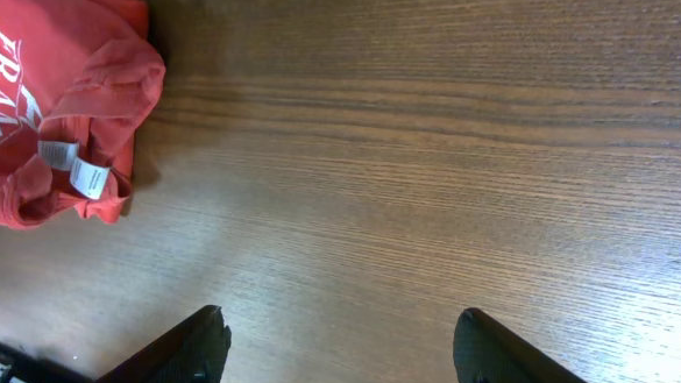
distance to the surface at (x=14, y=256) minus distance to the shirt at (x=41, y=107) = 7 inches
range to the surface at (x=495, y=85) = 8 inches
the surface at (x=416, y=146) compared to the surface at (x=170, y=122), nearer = the surface at (x=416, y=146)
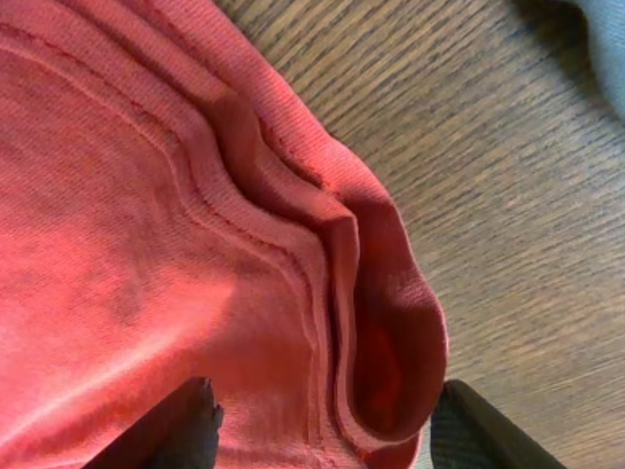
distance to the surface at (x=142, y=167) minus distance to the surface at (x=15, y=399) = -2 inches
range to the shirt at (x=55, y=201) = 5 inches
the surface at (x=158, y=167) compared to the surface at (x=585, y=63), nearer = the surface at (x=585, y=63)
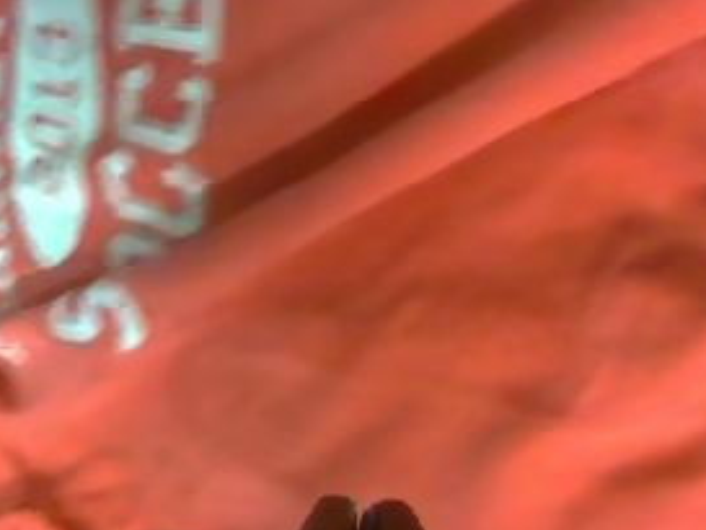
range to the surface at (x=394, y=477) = 12 inches
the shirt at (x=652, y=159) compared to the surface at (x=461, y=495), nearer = the shirt at (x=652, y=159)
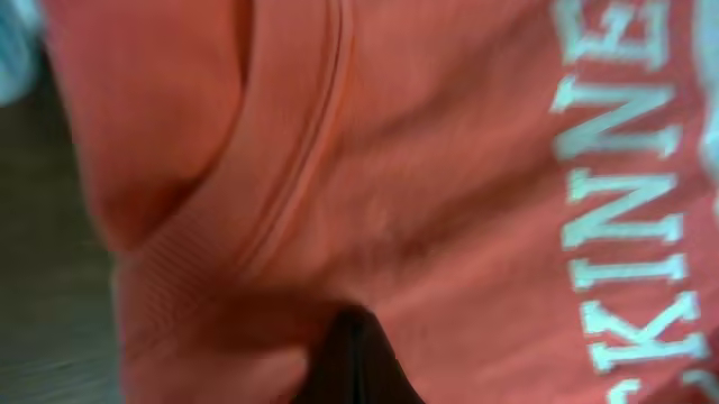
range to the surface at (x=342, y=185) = 4 inches
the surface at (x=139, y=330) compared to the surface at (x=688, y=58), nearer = the surface at (x=139, y=330)
